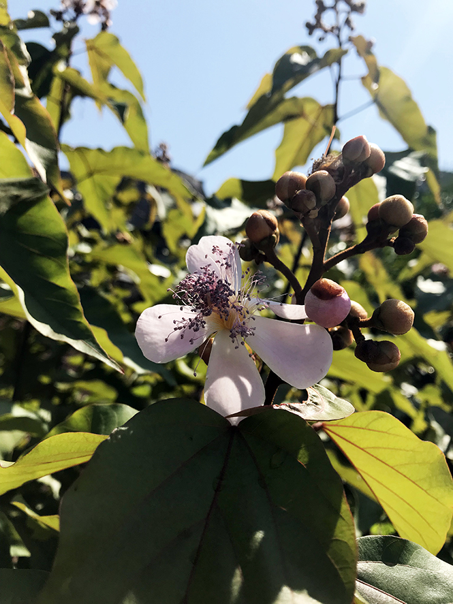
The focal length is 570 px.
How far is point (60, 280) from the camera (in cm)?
15.0
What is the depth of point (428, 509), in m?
0.138
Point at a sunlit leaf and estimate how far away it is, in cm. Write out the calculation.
Location: (302, 134)
Endpoints: (274, 179), (321, 105)
Apparent size = √((321 − 274)² + (179 − 105)²) = 88 px
Actual size ≈ 4.7 cm
Depth = focal length × actual size ÷ apparent size = 570 × 4.7 ÷ 88 = 30.4 cm
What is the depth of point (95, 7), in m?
0.353
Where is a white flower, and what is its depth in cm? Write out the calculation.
Location: (232, 328)
Endpoints: (175, 295), (317, 381)
Apparent size = √((317 − 175)² + (381 − 295)²) = 166 px
Actual size ≈ 4.4 cm
Depth = focal length × actual size ÷ apparent size = 570 × 4.4 ÷ 166 = 15.1 cm
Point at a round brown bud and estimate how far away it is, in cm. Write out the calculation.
Location: (378, 355)
Endpoints: (355, 348), (399, 359)
Apparent size = √((399 − 355)² + (359 − 348)²) = 45 px
Actual size ≈ 1.1 cm
Depth = focal length × actual size ÷ apparent size = 570 × 1.1 ÷ 45 = 13.9 cm
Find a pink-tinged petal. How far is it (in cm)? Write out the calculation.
Location: (231, 378)
Endpoints: (222, 331), (238, 410)
Apparent size = √((238 − 222)² + (410 − 331)²) = 81 px
Actual size ≈ 2.0 cm
Depth = focal length × actual size ÷ apparent size = 570 × 2.0 ÷ 81 = 14.1 cm
